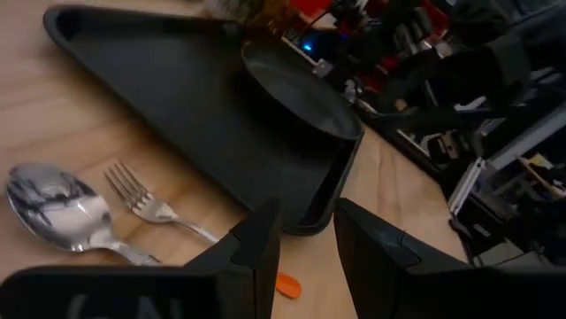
**Question:** Tell me which way, left or right, the TCP should go for the spoon at (59, 208).
a. right
b. left
**Answer:** b.

**Question:** Which side of the fingers is the fork at (152, 209) on, and how far over?
a. 12 centimeters to the left
b. 12 centimeters to the right
**Answer:** a.

**Question:** How far is the fork at (152, 209) beyond where the jaws currently end, along the gripper axis?
a. 5 centimeters
b. 10 centimeters
c. 15 centimeters
d. 7 centimeters
**Answer:** b.

**Question:** Approach-axis distance from fingertips to the spoon at (59, 208), please.
a. 8 centimeters
b. 6 centimeters
**Answer:** b.

